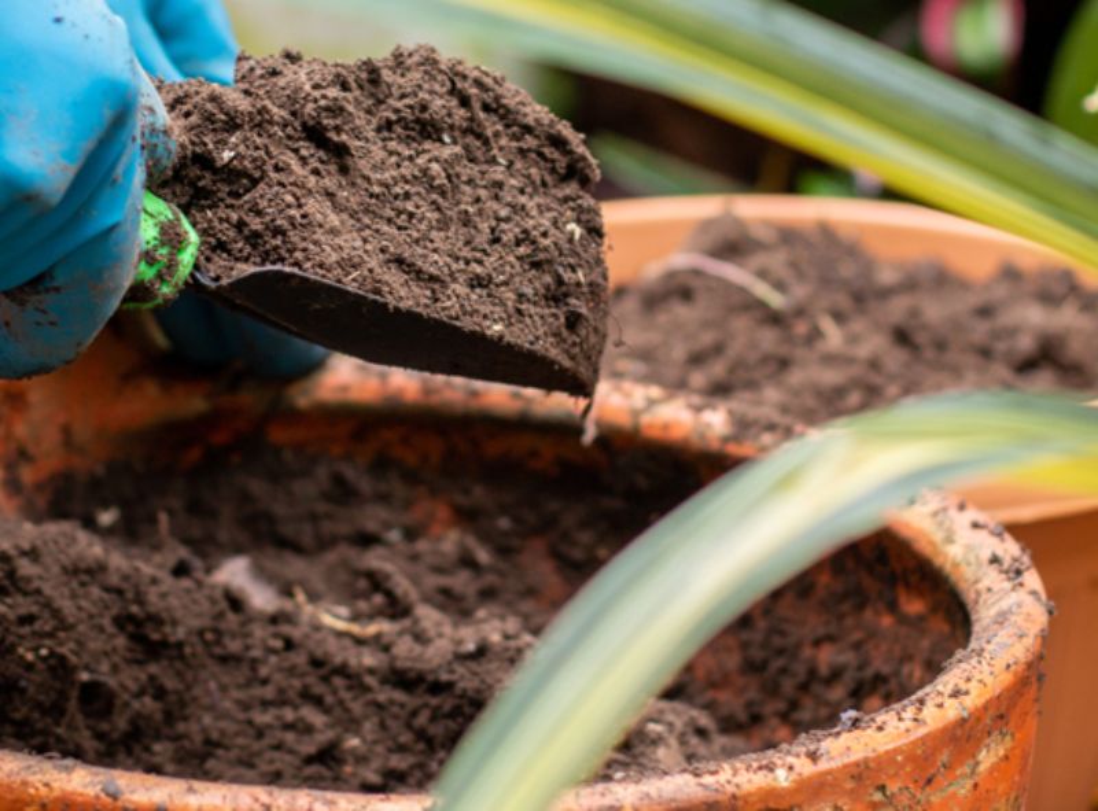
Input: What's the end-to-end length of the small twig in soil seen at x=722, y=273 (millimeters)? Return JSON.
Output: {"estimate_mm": 63}
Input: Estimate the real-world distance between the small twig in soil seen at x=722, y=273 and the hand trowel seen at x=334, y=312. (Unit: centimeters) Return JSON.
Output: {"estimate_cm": 46.7}
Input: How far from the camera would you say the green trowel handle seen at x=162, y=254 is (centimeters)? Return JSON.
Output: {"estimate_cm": 72.0}
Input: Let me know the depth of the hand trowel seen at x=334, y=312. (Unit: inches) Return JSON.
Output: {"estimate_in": 29.5}
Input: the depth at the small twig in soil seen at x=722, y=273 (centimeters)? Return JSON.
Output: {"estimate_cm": 118.6}
